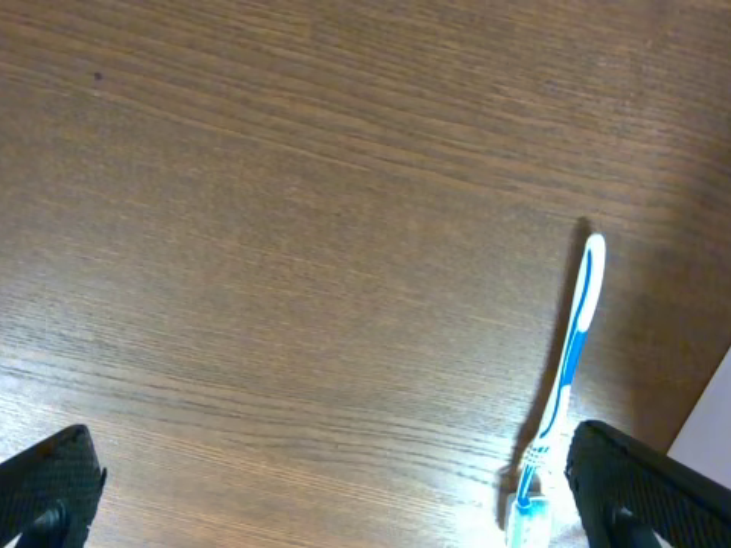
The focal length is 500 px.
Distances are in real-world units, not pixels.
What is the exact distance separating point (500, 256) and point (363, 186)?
7.9 centimetres

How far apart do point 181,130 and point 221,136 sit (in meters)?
0.02

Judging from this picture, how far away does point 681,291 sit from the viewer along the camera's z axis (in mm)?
265

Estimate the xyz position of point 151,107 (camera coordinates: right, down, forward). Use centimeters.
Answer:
(-10.7, -8.3, 24.0)

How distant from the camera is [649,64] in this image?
0.24 metres

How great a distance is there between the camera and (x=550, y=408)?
0.898ft

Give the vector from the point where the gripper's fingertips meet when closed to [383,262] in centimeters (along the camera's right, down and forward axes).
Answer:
(1.5, -4.0, 16.5)

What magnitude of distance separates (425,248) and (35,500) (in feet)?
0.68

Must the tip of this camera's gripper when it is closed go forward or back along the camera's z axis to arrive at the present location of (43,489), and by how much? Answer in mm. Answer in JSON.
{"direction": "back", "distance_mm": 20}

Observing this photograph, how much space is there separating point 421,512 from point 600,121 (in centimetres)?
23.8

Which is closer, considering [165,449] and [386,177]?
[386,177]

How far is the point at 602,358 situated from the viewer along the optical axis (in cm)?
27.3

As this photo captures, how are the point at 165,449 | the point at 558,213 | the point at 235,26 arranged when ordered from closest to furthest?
the point at 235,26 < the point at 558,213 < the point at 165,449

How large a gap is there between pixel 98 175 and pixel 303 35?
126mm

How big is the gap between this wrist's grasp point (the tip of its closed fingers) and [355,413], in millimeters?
192

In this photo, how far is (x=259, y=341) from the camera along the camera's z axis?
0.27 meters

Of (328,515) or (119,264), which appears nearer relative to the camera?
(119,264)

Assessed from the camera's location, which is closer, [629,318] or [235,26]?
[235,26]

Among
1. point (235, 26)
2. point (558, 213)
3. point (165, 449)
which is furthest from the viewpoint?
point (165, 449)

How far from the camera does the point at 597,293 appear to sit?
0.26 metres

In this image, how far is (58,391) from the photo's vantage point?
0.28 metres

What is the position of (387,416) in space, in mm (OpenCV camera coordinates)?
(12, 81, 282)

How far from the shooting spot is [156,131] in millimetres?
243

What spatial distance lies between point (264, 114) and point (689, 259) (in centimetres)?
22.8

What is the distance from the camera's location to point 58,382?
10.88 inches

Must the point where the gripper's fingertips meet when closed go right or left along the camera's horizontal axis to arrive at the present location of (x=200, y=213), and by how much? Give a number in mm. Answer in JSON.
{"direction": "left", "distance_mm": 80}

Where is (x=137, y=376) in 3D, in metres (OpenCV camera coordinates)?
(-0.130, 0.059, 0.275)
